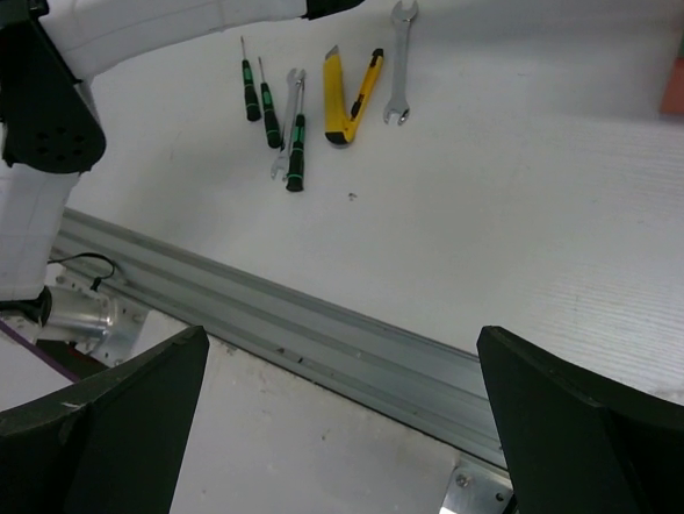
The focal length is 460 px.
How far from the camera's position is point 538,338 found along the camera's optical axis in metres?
0.378

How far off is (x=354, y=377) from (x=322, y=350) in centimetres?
4.5

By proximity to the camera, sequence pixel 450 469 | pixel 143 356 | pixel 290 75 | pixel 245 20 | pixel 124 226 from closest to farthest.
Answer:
pixel 143 356 → pixel 245 20 → pixel 450 469 → pixel 290 75 → pixel 124 226

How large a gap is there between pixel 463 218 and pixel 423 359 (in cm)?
13.8

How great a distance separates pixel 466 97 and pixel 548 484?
0.429 m

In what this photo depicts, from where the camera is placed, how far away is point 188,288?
0.568 meters

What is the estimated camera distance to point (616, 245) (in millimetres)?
369

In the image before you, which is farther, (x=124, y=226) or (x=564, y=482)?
(x=124, y=226)

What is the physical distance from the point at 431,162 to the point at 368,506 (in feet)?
1.083

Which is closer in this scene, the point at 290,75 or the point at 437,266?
the point at 437,266

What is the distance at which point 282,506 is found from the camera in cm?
43.6

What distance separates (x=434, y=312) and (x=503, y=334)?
0.295 metres

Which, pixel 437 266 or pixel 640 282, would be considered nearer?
pixel 640 282

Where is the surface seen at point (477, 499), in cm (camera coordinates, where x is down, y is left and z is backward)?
(18.8, -10.5, -34.7)

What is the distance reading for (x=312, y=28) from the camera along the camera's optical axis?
579mm

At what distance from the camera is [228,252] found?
0.551 meters

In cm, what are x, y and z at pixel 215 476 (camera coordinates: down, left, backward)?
(23.1, 13.4, -47.8)

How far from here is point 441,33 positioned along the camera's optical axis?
0.494 meters

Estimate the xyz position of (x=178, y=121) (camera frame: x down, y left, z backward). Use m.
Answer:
(-0.191, 0.231, -0.649)

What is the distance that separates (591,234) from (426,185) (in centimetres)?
15.6

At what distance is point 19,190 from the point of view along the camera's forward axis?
15.05 inches

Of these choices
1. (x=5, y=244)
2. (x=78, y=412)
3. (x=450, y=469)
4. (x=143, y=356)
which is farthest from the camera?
(x=5, y=244)

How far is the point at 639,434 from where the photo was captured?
0.068m
